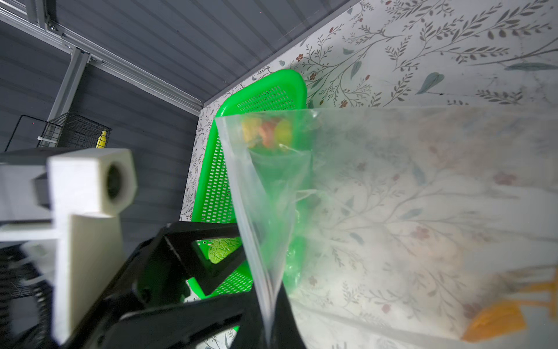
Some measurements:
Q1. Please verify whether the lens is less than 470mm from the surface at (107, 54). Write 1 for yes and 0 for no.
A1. 0

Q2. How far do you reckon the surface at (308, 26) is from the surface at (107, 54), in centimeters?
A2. They're about 62cm apart.

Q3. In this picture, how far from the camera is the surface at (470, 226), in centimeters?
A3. It's 20cm away.

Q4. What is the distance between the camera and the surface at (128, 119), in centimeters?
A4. The depth is 67cm.

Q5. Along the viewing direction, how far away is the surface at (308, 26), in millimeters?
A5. It's 472mm away.

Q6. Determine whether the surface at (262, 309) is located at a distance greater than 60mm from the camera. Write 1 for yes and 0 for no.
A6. 1

